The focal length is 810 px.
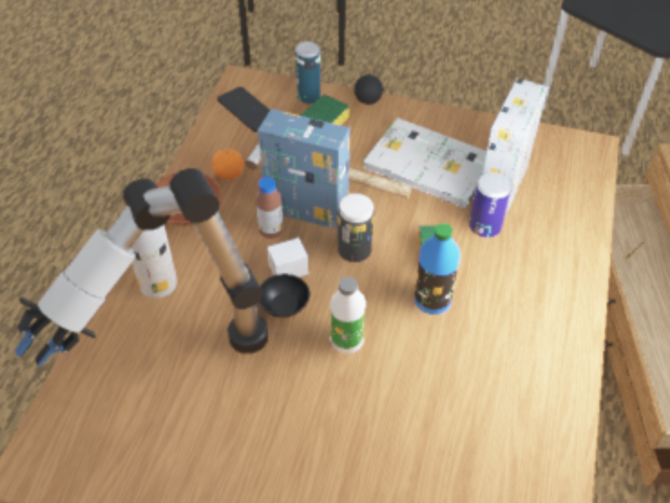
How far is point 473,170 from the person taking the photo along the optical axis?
1694mm

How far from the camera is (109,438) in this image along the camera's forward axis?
51.80 inches

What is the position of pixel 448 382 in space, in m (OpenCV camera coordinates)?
(0.194, 0.225, 1.382)

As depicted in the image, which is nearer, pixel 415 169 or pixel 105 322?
pixel 105 322

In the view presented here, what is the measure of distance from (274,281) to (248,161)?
32.6 centimetres

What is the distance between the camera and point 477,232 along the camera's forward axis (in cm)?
159.1

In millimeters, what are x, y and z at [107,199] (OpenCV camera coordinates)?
(-780, -177, 2857)

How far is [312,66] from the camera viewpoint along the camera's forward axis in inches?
69.98

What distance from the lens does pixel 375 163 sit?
170.6 centimetres

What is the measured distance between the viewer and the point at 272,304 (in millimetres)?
1485

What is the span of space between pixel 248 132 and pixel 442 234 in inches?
24.52

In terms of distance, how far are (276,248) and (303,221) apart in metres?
0.136

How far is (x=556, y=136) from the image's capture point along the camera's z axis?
1795 millimetres

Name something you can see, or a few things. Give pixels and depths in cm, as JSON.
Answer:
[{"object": "bottle", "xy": [437, 272], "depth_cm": 138.3}, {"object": "can", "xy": [308, 73], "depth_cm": 179.0}, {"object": "box", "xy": [306, 165], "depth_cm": 150.6}, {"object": "book", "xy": [428, 161], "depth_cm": 171.1}]

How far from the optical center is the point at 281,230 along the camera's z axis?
1.598 meters

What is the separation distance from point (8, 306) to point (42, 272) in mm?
155
